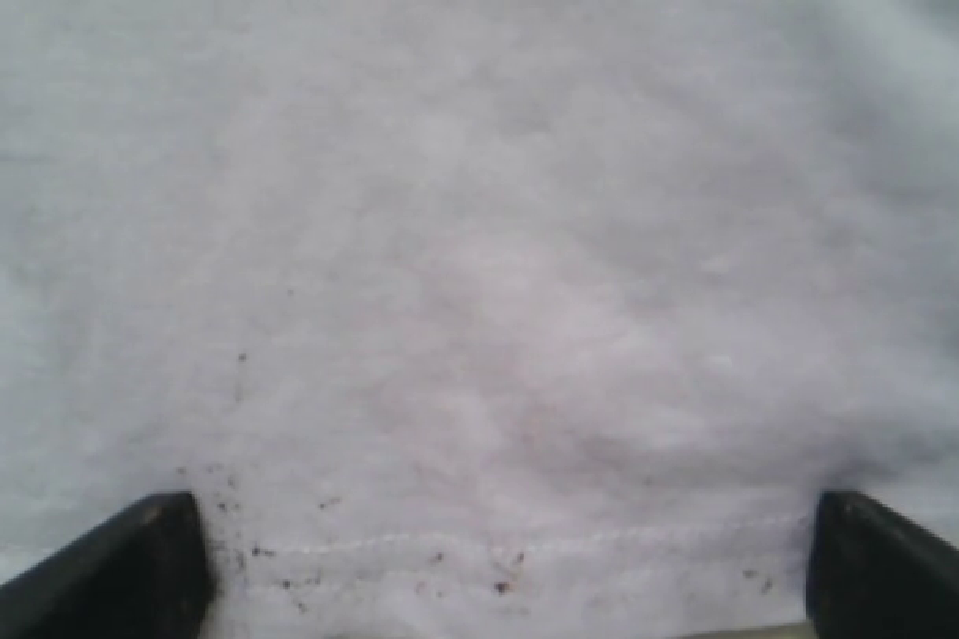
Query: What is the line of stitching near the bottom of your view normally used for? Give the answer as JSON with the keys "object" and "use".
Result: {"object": "stitching", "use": "holding a folded fabric edge in place"}
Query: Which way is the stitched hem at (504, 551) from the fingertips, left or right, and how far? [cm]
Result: left: 0.1
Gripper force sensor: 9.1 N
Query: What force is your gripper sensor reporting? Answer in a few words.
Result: 9.1 N
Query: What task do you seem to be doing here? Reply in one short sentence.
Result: You seem to be handling a pale, dark-speckled cloth.
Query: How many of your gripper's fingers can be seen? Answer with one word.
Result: Two
